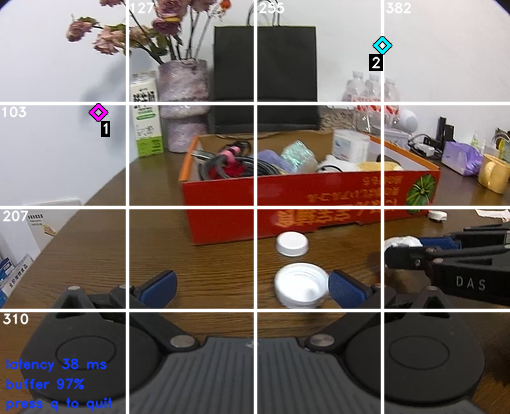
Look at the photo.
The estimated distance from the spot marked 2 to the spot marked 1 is 0.942 m.
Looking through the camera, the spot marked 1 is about 0.605 m away.
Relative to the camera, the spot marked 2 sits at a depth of 0.537 m.
